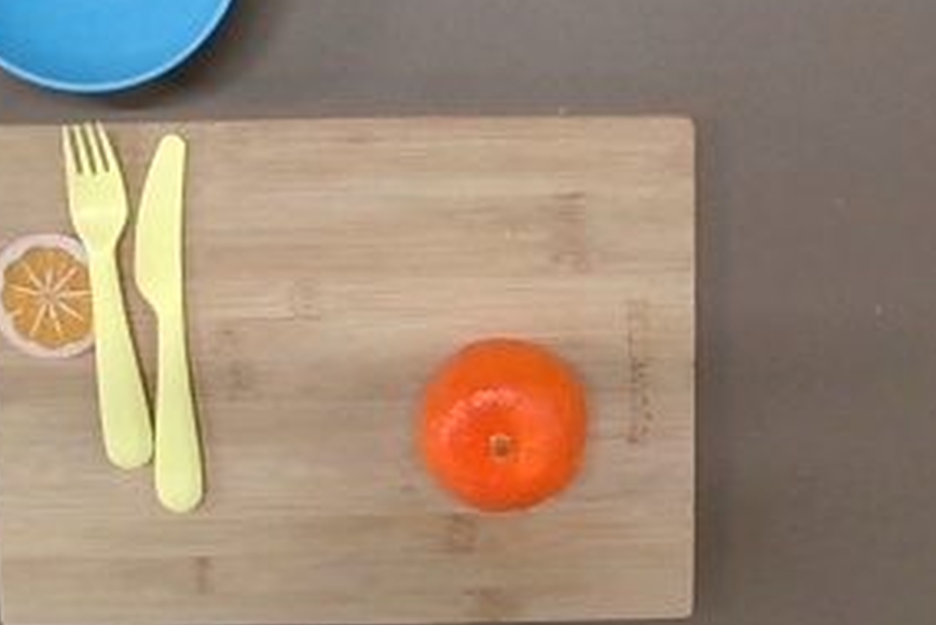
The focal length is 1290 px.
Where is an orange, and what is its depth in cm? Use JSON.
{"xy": [507, 408], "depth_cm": 53.6}
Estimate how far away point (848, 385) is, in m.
0.608
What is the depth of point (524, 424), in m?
0.537
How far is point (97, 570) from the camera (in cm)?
59.8
